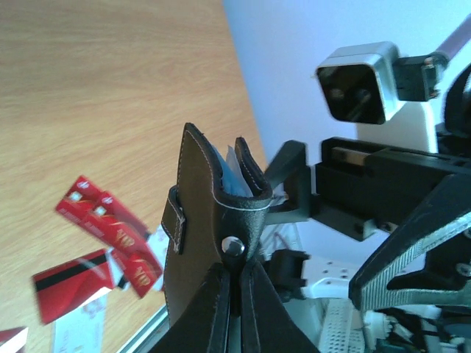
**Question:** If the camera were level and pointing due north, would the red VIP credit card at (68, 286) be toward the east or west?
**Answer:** west

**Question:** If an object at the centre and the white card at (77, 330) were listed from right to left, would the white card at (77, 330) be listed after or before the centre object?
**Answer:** after

